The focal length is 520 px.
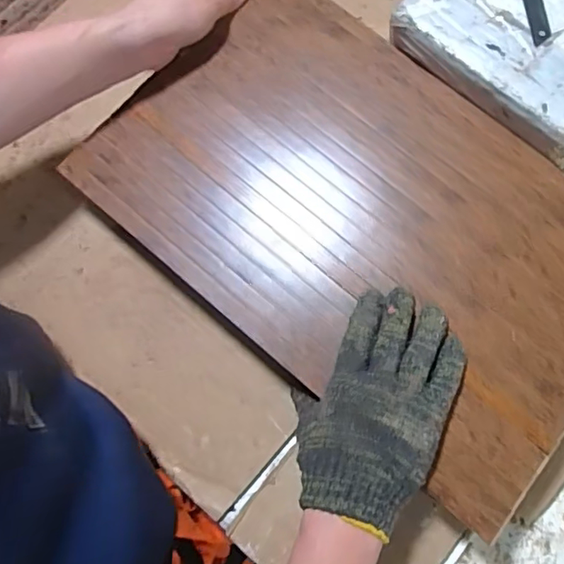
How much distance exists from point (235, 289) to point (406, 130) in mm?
203

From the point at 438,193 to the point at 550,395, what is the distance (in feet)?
0.620

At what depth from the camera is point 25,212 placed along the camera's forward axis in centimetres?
55.1

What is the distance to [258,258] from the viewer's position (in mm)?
449

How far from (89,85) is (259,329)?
0.236 metres

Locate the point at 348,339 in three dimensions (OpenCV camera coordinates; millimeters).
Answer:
(54, 43, 399)

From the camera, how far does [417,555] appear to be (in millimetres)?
434

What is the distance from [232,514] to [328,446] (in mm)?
143

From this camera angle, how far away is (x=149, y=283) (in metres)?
0.519

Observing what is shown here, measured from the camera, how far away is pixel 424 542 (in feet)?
1.426

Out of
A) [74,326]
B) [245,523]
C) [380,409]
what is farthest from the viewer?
[74,326]

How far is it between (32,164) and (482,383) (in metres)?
0.465

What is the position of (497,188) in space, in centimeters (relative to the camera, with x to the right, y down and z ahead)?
(18.6, -8.1, 41.9)

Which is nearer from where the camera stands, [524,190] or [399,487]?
[399,487]

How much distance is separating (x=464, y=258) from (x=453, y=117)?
130 millimetres

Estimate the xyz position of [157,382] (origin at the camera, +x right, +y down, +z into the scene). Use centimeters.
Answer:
(-10.3, 8.8, 50.3)

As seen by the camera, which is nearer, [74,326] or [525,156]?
[525,156]

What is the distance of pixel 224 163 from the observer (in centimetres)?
46.9

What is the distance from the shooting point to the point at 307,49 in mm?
477

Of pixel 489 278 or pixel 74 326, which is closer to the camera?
pixel 489 278

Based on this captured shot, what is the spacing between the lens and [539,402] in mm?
385

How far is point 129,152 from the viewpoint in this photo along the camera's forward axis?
0.478 meters

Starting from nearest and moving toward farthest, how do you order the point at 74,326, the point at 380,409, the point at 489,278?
1. the point at 380,409
2. the point at 489,278
3. the point at 74,326
